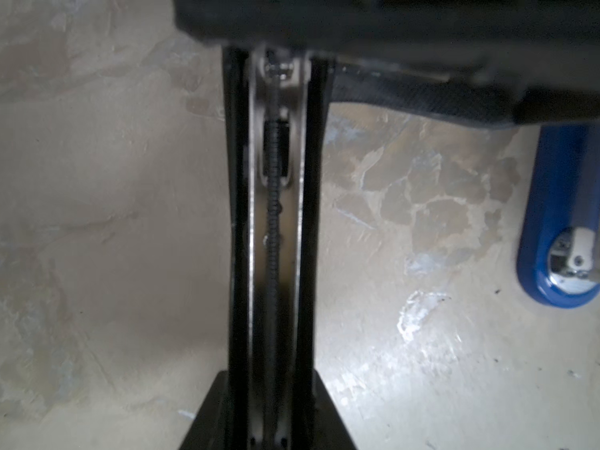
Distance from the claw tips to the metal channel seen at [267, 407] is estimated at 3 cm.
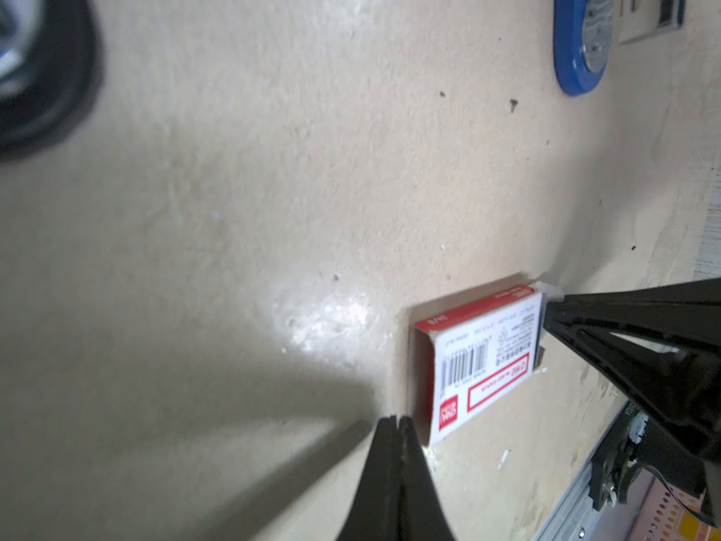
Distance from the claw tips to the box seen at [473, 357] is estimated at 4 cm.
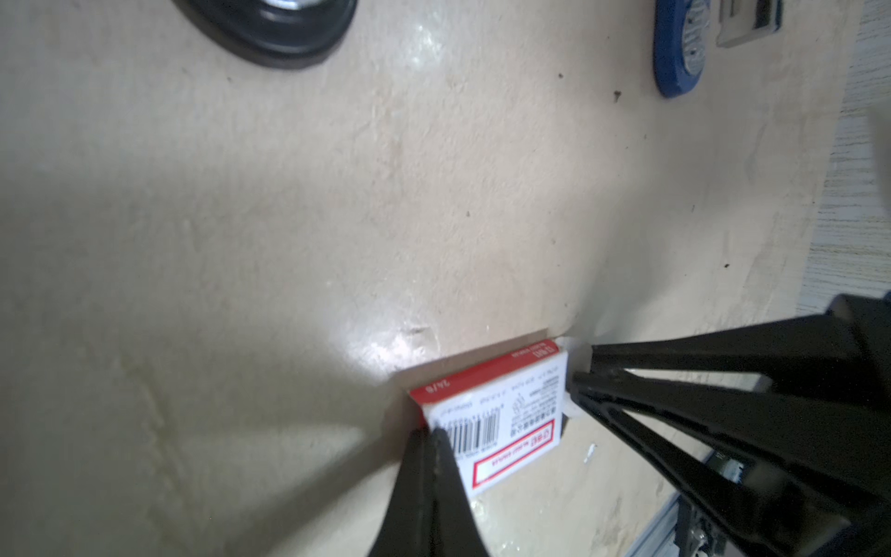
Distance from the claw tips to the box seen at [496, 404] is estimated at 3 cm.
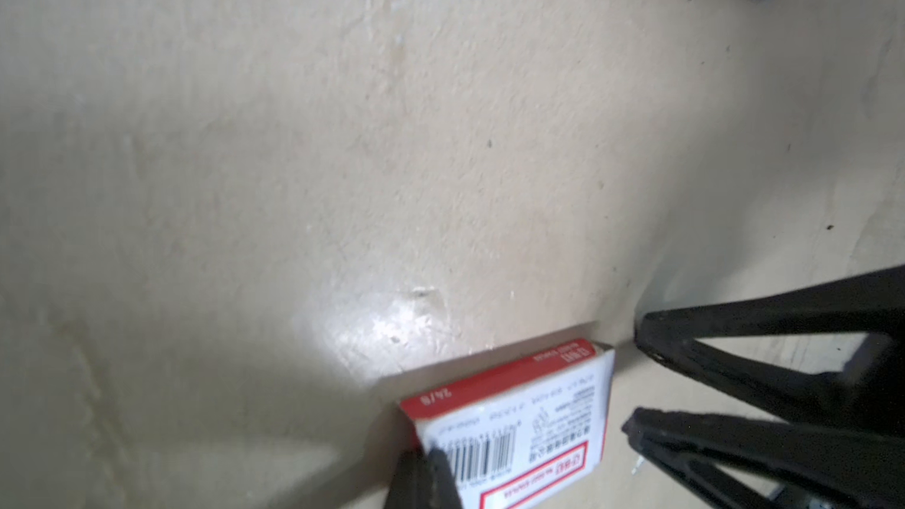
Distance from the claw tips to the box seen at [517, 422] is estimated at 3 cm.
